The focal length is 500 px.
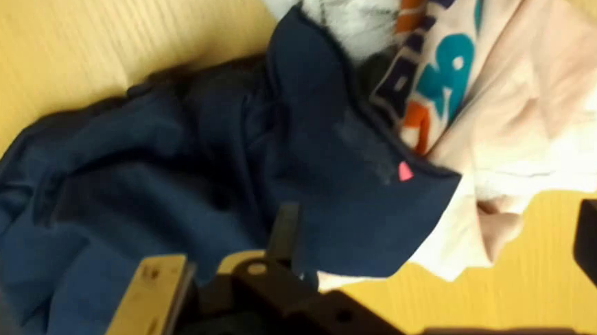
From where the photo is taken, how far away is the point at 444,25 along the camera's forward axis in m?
0.236

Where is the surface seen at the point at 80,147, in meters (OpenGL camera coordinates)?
(-0.123, 0.011, -0.303)

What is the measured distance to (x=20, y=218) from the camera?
36.7 cm

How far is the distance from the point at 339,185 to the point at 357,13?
0.090m

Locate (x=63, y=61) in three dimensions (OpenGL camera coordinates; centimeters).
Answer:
(-14.5, 6.6, -33.3)

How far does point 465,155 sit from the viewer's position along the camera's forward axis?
272mm

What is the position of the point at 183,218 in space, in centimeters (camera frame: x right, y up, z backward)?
(-6.0, -2.7, -27.4)

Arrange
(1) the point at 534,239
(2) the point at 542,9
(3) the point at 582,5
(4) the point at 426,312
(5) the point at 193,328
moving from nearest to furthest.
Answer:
(5) the point at 193,328
(2) the point at 542,9
(3) the point at 582,5
(1) the point at 534,239
(4) the point at 426,312

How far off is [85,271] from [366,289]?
0.210 meters

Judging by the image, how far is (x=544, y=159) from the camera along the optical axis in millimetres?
288

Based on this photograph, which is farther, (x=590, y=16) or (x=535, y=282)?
(x=535, y=282)

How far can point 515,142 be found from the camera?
282 mm

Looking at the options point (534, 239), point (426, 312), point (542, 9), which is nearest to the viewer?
point (542, 9)

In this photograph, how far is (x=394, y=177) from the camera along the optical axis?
250 millimetres

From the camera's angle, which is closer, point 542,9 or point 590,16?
point 542,9

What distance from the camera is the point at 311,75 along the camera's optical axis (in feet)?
0.868

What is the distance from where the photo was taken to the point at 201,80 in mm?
306

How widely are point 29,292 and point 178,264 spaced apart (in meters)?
0.340

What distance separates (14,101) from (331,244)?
233mm

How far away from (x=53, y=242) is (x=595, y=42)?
0.369 meters

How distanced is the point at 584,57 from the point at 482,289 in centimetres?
21.5

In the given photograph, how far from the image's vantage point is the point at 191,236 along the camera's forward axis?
0.274m

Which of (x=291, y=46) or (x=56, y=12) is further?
(x=56, y=12)
